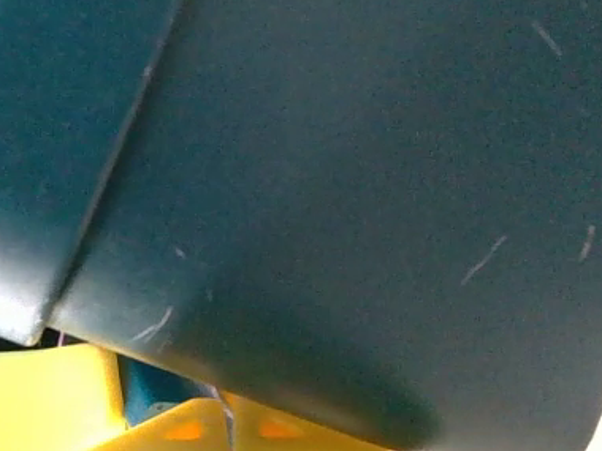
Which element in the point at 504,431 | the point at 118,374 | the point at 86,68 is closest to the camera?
the point at 86,68

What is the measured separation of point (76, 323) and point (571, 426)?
5.8 cm

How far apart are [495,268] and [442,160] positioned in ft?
0.047

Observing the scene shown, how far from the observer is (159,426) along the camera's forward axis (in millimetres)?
79

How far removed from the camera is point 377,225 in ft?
0.210

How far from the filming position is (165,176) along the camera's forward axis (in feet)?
0.189

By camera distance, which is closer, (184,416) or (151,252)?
(151,252)

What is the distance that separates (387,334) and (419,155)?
0.020 meters

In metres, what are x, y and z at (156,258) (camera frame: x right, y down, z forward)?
(-0.014, 0.003, 0.060)

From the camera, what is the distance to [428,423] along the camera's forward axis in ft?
0.246

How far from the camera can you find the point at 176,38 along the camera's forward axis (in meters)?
0.055

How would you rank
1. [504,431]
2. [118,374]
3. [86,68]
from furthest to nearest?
[118,374] → [504,431] → [86,68]

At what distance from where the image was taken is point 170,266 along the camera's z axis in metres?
0.061

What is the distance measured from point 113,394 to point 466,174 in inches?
2.73

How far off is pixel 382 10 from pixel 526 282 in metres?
0.034

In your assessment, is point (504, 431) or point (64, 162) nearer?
point (64, 162)

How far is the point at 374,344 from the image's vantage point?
6.9 centimetres

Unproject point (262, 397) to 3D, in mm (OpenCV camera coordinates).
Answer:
(-5, 20, 74)

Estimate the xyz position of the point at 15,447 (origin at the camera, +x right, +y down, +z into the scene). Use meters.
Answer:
(-0.048, 0.038, 0.100)

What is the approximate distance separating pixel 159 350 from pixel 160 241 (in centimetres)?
1.3

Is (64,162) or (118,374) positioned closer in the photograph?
(64,162)

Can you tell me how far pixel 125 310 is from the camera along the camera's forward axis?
62mm

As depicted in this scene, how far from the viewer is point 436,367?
0.235ft
